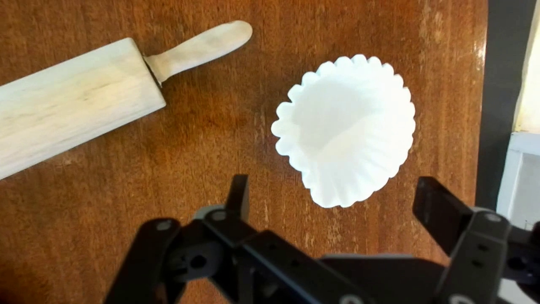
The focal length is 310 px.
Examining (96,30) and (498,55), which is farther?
(498,55)

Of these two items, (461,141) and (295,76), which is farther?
(461,141)

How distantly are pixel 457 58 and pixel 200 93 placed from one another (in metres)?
0.314

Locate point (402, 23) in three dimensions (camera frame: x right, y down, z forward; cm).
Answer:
(14.5, -14.4, 34.4)

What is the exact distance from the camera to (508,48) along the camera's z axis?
0.417 m

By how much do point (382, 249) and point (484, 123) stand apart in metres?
0.229

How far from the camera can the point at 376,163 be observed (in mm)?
322

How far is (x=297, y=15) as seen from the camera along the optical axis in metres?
0.303

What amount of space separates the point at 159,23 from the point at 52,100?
0.109 m

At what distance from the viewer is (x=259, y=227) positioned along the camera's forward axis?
0.338 metres

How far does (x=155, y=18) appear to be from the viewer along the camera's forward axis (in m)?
0.264

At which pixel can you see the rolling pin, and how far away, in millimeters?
[80, 99], 210 millimeters

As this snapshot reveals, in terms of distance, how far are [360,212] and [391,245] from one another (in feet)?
0.243

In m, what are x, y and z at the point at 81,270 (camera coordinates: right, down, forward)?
(-0.176, 0.108, 0.286)

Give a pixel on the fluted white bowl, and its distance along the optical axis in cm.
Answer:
(346, 131), 33.3 cm

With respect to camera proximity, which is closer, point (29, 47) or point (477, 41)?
point (29, 47)

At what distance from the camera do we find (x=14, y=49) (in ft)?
0.778

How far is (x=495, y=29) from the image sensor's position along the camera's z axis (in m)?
0.399

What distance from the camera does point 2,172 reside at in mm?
213
